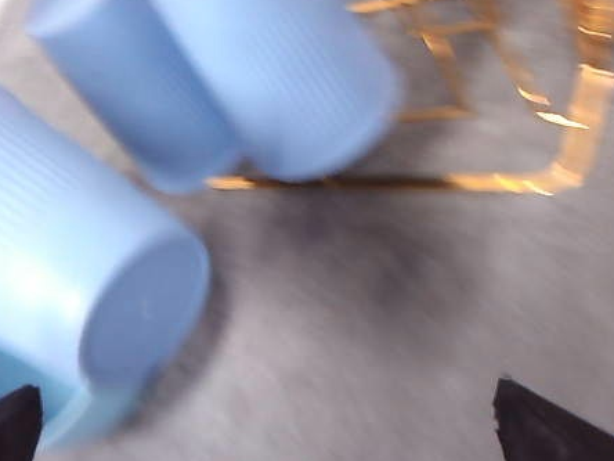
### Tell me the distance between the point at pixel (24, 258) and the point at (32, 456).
8.5 centimetres.

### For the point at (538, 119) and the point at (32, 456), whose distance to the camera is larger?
The point at (538, 119).

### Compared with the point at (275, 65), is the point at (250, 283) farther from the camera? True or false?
True.

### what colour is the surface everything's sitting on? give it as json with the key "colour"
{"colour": "grey"}

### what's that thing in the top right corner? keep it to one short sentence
it's part of a shiny gold wire rack or frame.

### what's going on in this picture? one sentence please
a blurry close-up of some light blue ribbed plastic cups and a shiny gold wire rack on a grey surface, with dark gripper tips at the bottom corners.

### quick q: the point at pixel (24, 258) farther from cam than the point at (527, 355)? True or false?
False.

